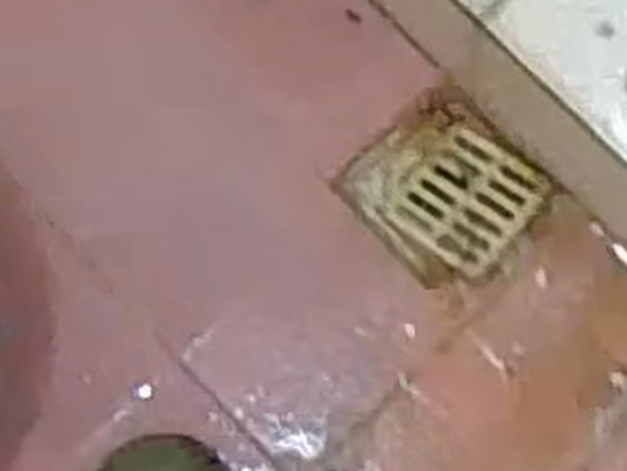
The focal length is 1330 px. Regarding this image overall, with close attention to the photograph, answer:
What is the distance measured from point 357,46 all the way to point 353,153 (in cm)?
7.0

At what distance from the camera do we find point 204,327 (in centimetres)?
81.0

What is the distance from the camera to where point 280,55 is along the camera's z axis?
2.750 feet

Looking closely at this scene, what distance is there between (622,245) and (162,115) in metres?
0.30

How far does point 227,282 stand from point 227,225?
0.04 m

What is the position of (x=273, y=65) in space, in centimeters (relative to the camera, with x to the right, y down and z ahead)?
(-2.5, -10.7, 83.7)

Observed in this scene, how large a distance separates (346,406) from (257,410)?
0.05 meters

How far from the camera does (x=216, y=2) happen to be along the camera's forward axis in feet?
2.79

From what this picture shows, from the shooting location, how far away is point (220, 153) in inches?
32.78

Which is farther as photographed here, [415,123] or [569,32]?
[415,123]

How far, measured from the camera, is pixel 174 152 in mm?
835

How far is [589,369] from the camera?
0.78 metres

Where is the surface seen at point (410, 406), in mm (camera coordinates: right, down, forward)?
(57, 102, 785)

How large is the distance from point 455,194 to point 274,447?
0.19 m

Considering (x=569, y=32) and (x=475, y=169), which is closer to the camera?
(x=569, y=32)

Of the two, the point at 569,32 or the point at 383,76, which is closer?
the point at 569,32

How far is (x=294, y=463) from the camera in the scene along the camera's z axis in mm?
781

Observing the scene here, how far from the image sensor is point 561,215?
799mm

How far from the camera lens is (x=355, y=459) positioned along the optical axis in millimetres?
779

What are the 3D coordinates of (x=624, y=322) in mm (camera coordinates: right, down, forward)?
(185, 52, 781)

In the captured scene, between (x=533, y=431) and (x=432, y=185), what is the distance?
16.3 centimetres
